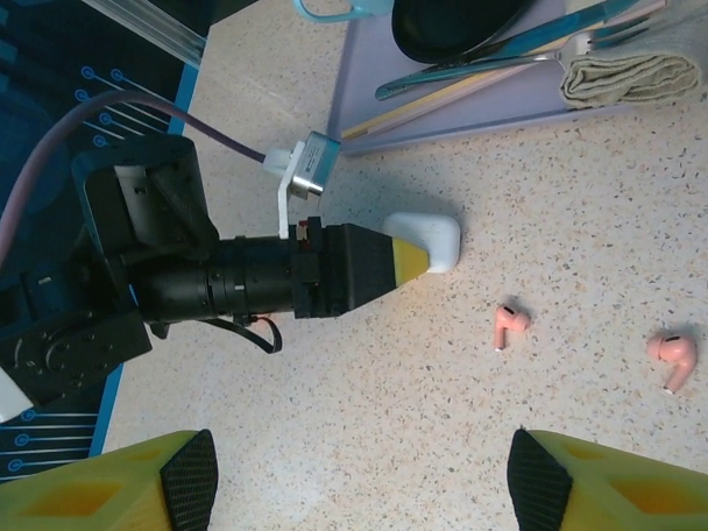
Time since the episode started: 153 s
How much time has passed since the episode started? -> 153 seconds have passed since the episode started.
Camera-to-folded cloth near (632,75) range (cm)? -> 25.7 cm
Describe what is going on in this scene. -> A black robot arm with a yellow-tipped gripper is reaching over a speckled countertop to a small white case, with two pink earbuds lying nearby. At the top is a lavender tray with a dark bowl, a fork, other utensils and a folded cloth. Two yellow-green gripper fingers show at the bottom of the view.
Operator question: is the black bowl near (458,28) to the gripper's left in this view? -> no
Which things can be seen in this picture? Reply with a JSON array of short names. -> ["robot arm", "gripper fingers", "white case", "pink earbuds", "lavender tray", "black bowl", "fork", "chopsticks", "folded cloth", "light blue handle", "speckled countertop", "cable"]
What planar move lines the claw up with the folded cloth near (632,75), no forward motion (cm)? -> 15.6 cm right / 6.5 cm up
Please say whether the lavender tray near (370,58) lies to the right of the robot's hand. -> yes
